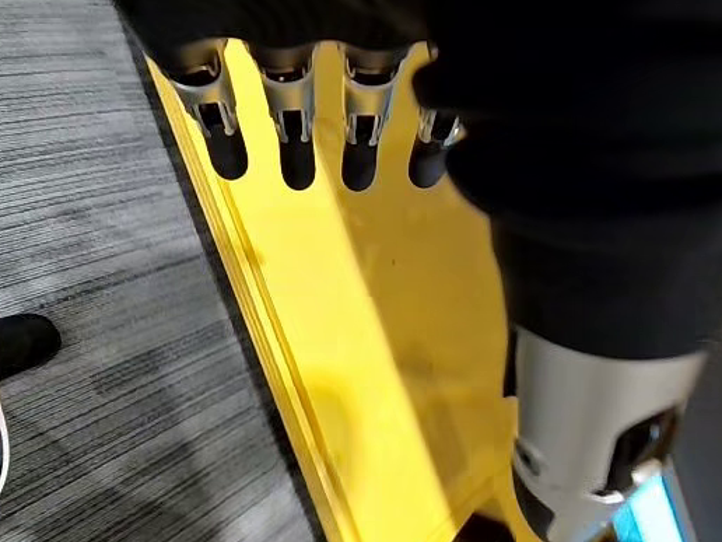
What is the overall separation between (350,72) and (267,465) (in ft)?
1.985

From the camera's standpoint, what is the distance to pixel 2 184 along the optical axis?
0.512 m

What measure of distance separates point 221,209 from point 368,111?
1.050 ft

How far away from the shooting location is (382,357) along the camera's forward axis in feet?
1.626

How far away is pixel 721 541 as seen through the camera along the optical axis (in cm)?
74.9

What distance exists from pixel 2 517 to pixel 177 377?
22.4cm

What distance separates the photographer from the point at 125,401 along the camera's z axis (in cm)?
52.2

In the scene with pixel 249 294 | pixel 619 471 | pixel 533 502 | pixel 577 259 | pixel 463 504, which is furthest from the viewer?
pixel 463 504

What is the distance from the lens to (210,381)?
58.5 centimetres

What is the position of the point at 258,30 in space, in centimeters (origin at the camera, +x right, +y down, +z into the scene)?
(-1.7, -4.0, 7.1)

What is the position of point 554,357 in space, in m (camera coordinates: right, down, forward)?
(0.042, 0.019, 0.092)

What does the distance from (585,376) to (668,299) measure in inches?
1.07

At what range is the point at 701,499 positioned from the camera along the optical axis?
755 mm

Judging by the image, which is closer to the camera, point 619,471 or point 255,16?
point 255,16

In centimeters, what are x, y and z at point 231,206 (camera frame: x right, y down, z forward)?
(-13.2, -6.6, 43.0)

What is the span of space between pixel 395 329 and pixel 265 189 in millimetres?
224

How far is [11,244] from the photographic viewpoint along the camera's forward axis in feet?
1.645

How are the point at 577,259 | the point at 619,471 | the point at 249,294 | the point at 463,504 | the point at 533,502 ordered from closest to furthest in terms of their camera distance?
the point at 577,259 → the point at 619,471 → the point at 533,502 → the point at 249,294 → the point at 463,504

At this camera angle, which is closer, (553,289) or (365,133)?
(553,289)

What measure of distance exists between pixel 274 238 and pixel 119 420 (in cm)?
31.3

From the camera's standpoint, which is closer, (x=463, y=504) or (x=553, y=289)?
(x=553, y=289)

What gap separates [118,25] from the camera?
2.086ft

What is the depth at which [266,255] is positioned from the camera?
440mm
